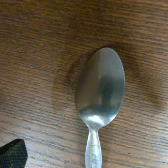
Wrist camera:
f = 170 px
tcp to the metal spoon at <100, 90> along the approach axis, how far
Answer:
1.0 cm.
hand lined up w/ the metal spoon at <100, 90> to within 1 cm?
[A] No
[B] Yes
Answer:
[A]
